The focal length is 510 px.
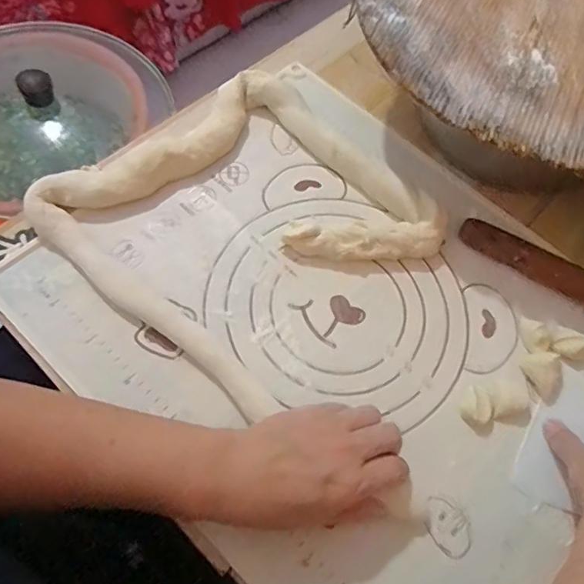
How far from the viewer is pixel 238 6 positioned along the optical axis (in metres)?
1.236

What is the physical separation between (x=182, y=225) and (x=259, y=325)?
0.410ft

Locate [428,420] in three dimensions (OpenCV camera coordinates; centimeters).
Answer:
(11.2, 10.5, 41.7)

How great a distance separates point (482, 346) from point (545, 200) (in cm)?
18.7

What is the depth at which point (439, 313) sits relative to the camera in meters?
0.458

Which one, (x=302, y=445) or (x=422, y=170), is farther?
(x=422, y=170)

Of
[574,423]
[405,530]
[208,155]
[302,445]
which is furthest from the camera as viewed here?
[208,155]

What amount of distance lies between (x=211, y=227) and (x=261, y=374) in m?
0.150

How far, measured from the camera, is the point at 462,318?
1.501ft

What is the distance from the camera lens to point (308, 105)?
1.744 ft

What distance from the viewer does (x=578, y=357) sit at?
1.455 feet

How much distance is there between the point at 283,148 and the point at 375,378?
26.0 cm

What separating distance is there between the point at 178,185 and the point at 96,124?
13.88 inches

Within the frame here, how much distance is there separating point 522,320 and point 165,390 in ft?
1.038

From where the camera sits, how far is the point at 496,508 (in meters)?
0.389

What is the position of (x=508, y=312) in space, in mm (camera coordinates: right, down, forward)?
(199, 18, 460)

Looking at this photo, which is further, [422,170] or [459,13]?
[422,170]

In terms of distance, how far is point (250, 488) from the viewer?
325mm

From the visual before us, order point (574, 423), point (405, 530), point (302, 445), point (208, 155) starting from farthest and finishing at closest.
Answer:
point (208, 155) > point (574, 423) > point (405, 530) > point (302, 445)

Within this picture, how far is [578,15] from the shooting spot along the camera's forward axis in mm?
456

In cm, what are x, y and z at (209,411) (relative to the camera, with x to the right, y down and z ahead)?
(-6.5, 9.4, 40.8)

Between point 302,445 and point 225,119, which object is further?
point 225,119

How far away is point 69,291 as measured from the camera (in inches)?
17.46
